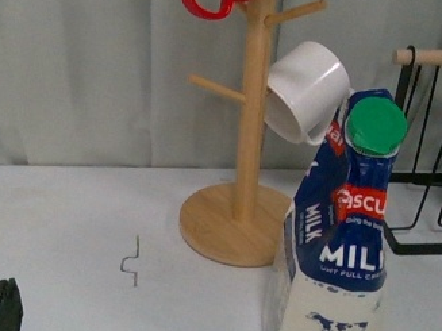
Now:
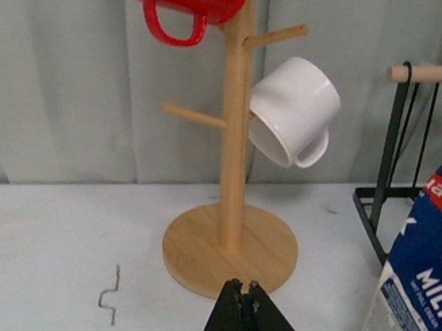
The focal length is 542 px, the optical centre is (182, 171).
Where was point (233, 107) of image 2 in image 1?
[252, 81]
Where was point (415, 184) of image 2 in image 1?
[415, 170]
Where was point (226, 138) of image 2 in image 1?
[245, 111]
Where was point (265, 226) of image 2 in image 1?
[276, 203]
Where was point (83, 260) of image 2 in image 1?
[104, 231]
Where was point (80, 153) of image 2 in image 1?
[100, 134]
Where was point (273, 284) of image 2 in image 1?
hidden
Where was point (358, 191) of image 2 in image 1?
hidden
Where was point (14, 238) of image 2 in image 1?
[36, 212]
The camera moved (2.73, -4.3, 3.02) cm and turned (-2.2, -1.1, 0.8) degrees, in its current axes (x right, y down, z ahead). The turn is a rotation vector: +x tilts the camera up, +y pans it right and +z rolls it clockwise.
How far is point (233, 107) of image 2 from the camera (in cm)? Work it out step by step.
Match in image 1: (252, 81)
Lens distortion: small
With the camera's turn undone = (252, 81) rotated by (2.2, 1.1, -0.8) degrees = (262, 58)
Parallax in y = 58 - 107 = -49 px
Pixels from centre = 58 - 171 = -113 px
Depth = (focal length · move down - pixels from centre · move ahead) / parallax = (542 · (-4.3) - (-113) · 3.02) / (-49) = (-2330.6 - (-341.26)) / (-49) = -1989.34 / (-49) = 40.6 cm
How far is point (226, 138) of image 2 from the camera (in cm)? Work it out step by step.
Match in image 1: (245, 111)
Lens distortion: small
With the camera's turn undone = (245, 111) rotated by (2.2, 1.1, -0.8) degrees = (255, 89)
Parallax in y = 89 - 138 = -49 px
Pixels from centre = 89 - 171 = -82 px
Depth = (focal length · move down - pixels from centre · move ahead) / parallax = (542 · (-4.3) - (-82) · 3.02) / (-49) = (-2330.6 - (-247.64)) / (-49) = -2082.96 / (-49) = 42.5 cm
